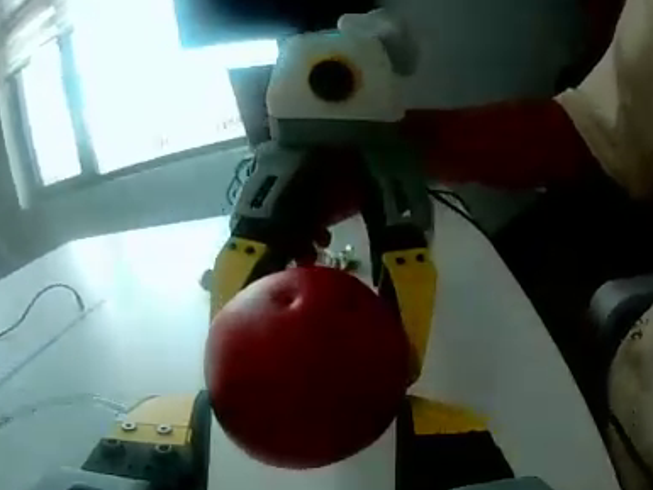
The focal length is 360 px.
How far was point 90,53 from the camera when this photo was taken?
1.25 m

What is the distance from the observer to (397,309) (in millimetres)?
138

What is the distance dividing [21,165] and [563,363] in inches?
95.18

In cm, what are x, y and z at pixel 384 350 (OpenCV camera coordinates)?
(1.7, 3.0, 10.0)

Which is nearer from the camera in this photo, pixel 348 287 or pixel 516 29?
pixel 348 287

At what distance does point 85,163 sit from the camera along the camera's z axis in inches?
58.07

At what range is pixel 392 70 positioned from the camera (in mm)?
170

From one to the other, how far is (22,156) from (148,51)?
3.658ft

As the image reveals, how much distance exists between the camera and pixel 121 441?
0.231 ft

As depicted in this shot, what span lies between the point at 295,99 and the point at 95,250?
34.44 inches

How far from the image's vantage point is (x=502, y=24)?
3.063 feet

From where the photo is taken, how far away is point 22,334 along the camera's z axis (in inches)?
15.23

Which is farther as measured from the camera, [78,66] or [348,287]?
[78,66]

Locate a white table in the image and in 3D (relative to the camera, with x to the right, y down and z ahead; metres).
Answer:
[73, 345], at (-0.311, 0.128, 0.354)

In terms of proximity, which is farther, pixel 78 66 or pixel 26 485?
pixel 78 66

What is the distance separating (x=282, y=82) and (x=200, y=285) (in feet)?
1.22

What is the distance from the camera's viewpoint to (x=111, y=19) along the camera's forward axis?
117.5cm

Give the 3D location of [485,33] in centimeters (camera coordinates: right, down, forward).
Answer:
(55.2, -69.2, 95.9)
